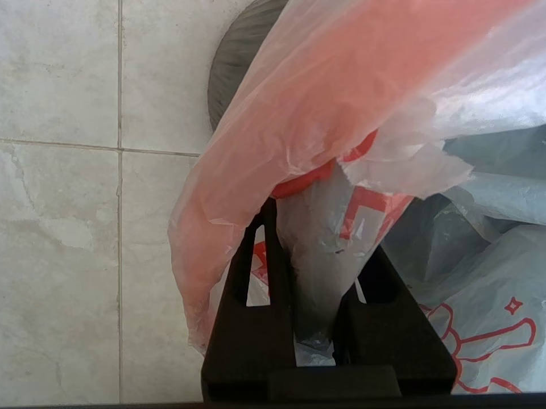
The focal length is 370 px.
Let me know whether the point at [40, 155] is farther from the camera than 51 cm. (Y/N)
N

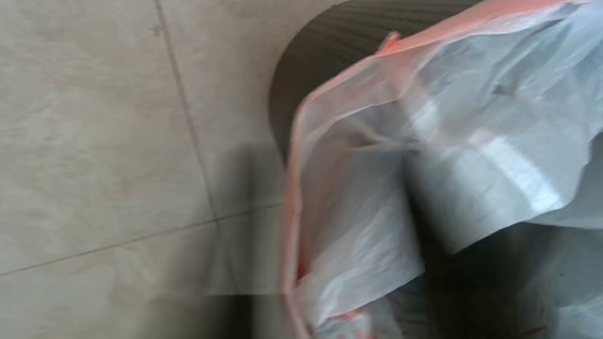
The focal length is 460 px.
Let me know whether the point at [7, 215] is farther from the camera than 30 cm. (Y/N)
Y

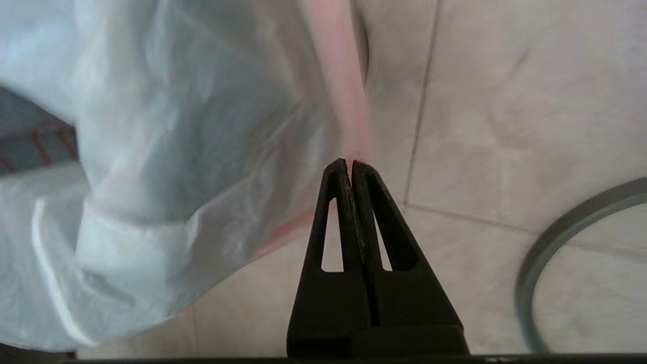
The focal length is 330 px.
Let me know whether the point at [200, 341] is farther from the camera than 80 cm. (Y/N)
N

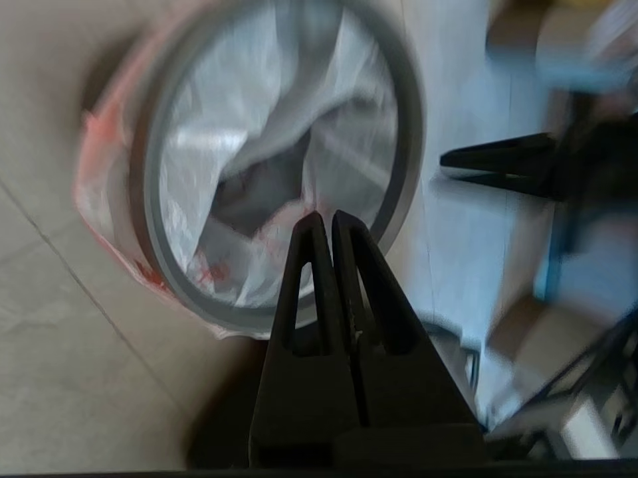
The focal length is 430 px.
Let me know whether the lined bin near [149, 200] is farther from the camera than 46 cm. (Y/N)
N

